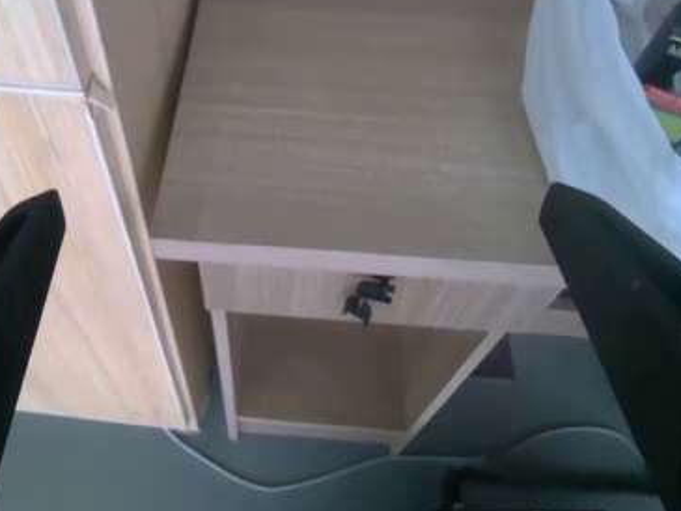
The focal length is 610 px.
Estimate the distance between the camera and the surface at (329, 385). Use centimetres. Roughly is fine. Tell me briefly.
Looks like 102 cm.
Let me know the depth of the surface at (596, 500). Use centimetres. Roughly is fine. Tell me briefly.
Roughly 112 cm.
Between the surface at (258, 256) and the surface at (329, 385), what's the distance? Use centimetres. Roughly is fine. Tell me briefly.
Straight line: 61 cm.
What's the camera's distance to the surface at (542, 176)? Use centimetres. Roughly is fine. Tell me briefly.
51 cm from the camera.
